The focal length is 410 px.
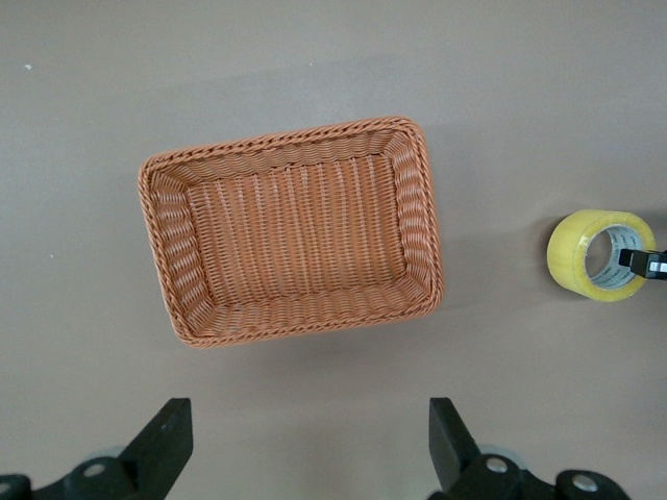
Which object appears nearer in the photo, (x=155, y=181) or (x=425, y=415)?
(x=155, y=181)

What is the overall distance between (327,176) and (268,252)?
12.9 centimetres

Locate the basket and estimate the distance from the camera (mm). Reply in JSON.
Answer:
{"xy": [178, 314], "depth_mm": 499}

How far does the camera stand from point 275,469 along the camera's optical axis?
60.1 centimetres

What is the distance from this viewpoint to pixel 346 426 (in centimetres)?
59.0

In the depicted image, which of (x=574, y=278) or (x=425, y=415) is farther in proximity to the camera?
(x=425, y=415)

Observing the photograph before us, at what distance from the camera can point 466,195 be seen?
53.5 cm

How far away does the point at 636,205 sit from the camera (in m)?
0.541

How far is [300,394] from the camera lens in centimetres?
58.1

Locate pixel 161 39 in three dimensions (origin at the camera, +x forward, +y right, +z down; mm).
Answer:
(498, -219, -268)

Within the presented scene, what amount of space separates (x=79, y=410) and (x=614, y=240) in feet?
2.585

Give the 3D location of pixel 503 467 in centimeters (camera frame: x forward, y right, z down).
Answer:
(10.2, 4.3, 5.4)

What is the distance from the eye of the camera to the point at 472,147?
52.4 cm

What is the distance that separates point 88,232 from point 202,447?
0.347m

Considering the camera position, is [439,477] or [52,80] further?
[52,80]

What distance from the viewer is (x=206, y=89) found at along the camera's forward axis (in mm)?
509

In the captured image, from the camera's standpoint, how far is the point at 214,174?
1.675 feet

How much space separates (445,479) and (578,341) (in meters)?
0.548

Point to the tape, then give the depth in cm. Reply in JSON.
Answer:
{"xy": [603, 255], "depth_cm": 55.2}
